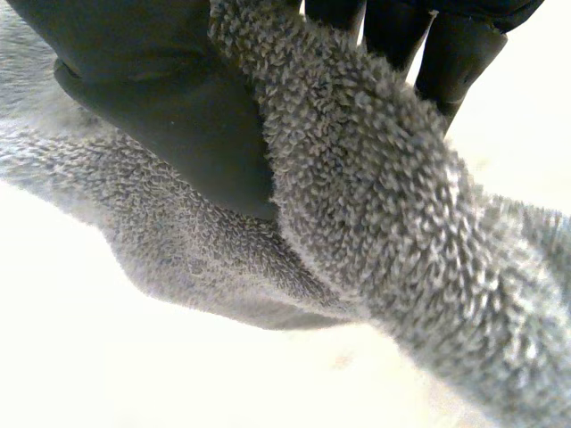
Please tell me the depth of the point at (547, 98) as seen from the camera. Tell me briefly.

Close to 527 millimetres.

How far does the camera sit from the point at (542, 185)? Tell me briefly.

Somewhere near 516 millimetres.

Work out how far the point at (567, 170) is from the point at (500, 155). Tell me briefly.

88 millimetres

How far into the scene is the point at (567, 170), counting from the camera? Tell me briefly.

Looks like 507 millimetres.

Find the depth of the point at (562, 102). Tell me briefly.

Estimated at 518 millimetres.

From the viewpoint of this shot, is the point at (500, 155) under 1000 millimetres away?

Yep.

